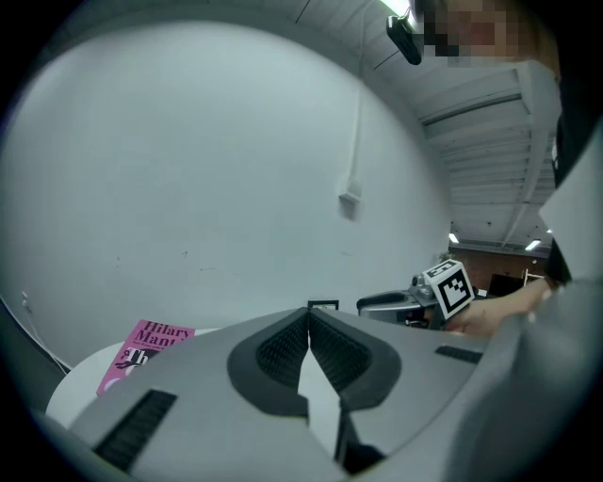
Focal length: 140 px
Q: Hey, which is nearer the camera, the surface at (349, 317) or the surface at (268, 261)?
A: the surface at (349, 317)
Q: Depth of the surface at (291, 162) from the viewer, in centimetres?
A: roughly 46.5 centimeters
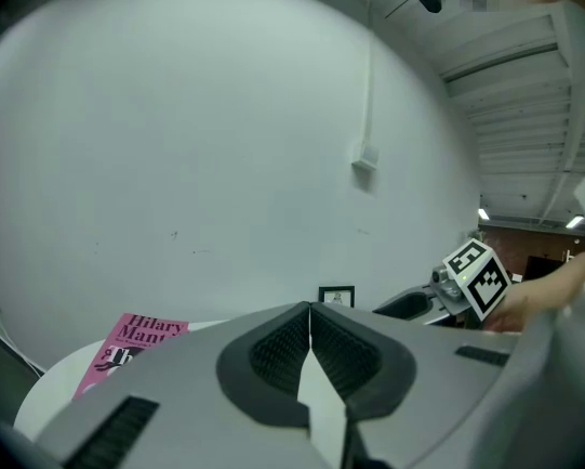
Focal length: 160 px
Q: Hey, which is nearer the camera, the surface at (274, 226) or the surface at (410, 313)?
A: the surface at (410, 313)
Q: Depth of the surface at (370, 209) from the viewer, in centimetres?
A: roughly 56.9 centimeters
